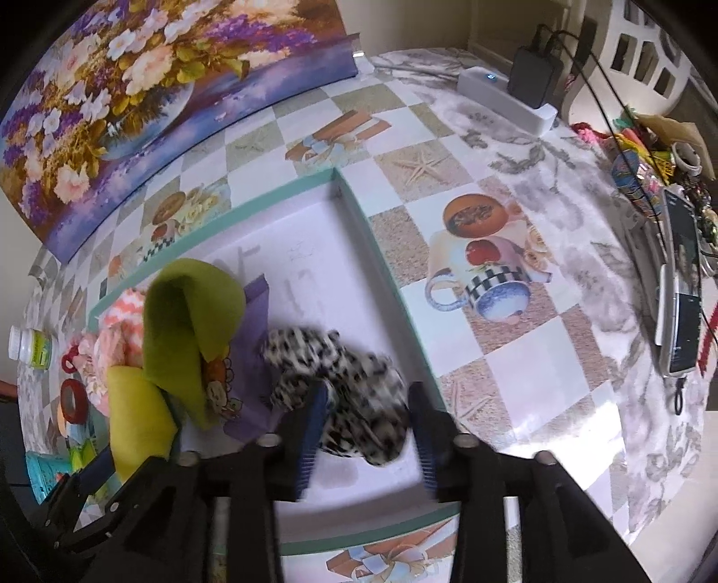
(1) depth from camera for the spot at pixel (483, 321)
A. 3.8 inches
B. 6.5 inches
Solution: B. 6.5 inches
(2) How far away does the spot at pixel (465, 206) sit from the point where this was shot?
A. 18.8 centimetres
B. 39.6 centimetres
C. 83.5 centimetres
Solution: A. 18.8 centimetres
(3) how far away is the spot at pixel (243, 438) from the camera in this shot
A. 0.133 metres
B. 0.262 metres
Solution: A. 0.133 metres
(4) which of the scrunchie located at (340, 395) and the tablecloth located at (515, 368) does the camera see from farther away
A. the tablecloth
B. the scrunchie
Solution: A. the tablecloth
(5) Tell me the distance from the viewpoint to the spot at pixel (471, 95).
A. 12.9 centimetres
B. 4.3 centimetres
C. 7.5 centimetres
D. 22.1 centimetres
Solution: D. 22.1 centimetres
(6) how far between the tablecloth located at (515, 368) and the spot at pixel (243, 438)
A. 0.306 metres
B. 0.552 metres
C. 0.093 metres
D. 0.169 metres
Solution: D. 0.169 metres
